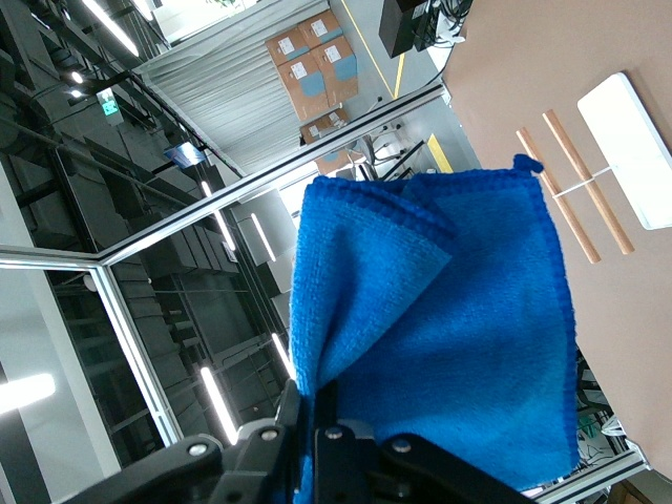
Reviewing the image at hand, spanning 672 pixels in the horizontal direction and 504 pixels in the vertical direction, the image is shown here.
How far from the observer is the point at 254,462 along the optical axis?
103 millimetres

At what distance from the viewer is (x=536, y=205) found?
16.0 cm

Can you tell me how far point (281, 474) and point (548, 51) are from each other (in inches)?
31.93

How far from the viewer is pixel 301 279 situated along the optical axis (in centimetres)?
14.3

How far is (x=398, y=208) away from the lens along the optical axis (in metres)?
0.142

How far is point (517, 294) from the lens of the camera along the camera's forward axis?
6.38 inches

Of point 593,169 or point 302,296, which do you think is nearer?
point 302,296

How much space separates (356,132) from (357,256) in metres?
1.026

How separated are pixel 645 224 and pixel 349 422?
0.723m

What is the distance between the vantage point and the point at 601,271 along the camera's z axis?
0.838m

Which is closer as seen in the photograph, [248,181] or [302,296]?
[302,296]

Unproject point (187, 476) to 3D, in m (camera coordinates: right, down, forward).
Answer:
(-0.038, 0.056, 0.101)

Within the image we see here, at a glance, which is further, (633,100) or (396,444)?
(633,100)

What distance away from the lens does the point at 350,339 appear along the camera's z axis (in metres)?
0.146

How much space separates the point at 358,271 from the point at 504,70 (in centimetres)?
86.7

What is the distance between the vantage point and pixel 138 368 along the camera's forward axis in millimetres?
1275

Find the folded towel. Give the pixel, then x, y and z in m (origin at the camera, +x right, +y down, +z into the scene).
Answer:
[441, 315], at (0.041, 0.024, 0.161)

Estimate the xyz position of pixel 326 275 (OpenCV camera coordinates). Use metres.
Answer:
(-0.004, 0.008, 0.143)
